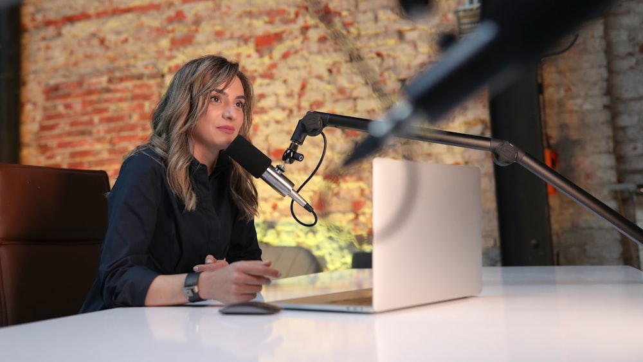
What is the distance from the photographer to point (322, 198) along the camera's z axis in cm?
34

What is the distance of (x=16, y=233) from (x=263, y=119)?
6.75 feet

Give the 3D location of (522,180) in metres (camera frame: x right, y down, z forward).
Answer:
(0.89, 0.00, 2.61)

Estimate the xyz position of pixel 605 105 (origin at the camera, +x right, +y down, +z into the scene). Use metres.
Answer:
(1.28, -0.34, 2.68)

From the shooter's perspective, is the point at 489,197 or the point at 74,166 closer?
the point at 489,197

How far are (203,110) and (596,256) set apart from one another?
6.74 ft

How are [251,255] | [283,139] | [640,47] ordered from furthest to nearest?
[283,139] → [640,47] → [251,255]

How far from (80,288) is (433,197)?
946mm

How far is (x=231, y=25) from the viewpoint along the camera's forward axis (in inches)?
131

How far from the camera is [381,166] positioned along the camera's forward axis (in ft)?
2.04

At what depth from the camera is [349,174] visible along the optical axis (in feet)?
1.06

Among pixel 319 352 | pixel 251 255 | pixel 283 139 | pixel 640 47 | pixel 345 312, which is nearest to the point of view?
pixel 319 352

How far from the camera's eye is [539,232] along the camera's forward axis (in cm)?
257

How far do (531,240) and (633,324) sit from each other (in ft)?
6.86

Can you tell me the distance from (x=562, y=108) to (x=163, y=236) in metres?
2.13

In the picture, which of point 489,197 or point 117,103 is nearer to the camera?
point 489,197

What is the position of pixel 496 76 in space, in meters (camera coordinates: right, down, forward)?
(0.06, -0.04, 0.22)

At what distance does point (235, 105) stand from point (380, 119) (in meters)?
1.28

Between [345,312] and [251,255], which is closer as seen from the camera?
[345,312]

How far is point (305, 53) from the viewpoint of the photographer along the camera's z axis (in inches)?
124

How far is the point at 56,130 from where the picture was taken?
3576 mm

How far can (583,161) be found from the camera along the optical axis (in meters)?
2.71

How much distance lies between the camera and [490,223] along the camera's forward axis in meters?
2.76
